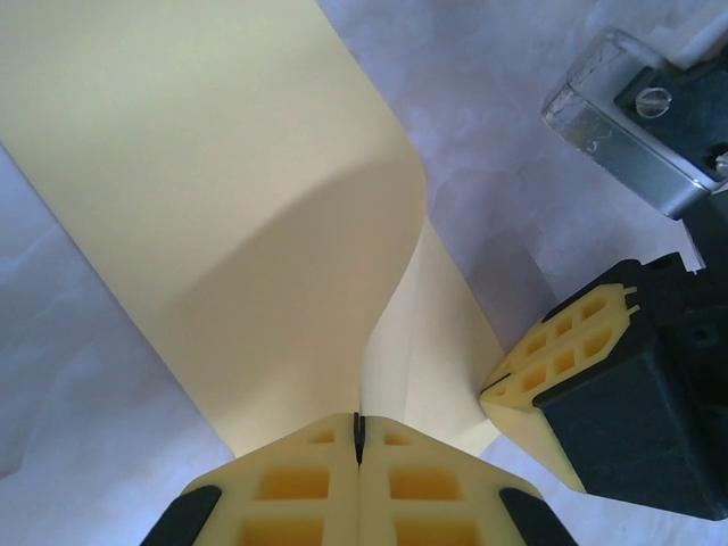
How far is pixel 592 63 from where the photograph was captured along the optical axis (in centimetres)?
9.2

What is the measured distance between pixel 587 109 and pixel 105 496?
0.154 metres

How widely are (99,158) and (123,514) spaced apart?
9.9 cm

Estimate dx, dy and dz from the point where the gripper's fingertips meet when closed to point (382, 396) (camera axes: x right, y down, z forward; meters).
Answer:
(0.008, 0.006, 0.059)

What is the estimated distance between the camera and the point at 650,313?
0.387 ft

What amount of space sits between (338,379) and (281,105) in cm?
9.0

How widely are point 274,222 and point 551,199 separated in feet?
0.381

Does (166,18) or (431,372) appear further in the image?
(431,372)

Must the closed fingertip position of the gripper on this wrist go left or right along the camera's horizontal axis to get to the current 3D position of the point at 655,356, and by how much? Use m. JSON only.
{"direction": "right", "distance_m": 0.072}

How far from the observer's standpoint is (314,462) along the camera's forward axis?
0.234 ft

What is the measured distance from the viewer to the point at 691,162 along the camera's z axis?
0.089 m

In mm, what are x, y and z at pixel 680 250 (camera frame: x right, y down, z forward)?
(158, -13, 215)

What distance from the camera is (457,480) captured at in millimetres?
67

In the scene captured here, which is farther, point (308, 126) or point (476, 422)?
point (476, 422)

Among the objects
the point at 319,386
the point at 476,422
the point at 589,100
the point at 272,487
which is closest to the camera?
the point at 272,487

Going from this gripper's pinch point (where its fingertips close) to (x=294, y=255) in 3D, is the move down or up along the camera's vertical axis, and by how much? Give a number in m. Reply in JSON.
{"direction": "up", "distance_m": 0.041}

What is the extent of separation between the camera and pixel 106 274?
0.122 metres

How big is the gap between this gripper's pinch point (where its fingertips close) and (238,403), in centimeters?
5.5

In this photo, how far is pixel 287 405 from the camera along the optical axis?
0.140m

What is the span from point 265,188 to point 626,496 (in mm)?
141

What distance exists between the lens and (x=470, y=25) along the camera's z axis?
172 mm

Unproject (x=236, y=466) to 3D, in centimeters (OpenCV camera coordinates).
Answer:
(-1.9, 3.0, 6.9)

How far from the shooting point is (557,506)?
0.597 ft

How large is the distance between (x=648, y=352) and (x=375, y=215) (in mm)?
88

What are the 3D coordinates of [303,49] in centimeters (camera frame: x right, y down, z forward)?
(-1.7, -7.4, 14.5)

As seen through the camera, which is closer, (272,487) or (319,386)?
(272,487)

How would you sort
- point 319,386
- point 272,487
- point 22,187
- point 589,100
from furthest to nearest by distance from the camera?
1. point 319,386
2. point 22,187
3. point 589,100
4. point 272,487
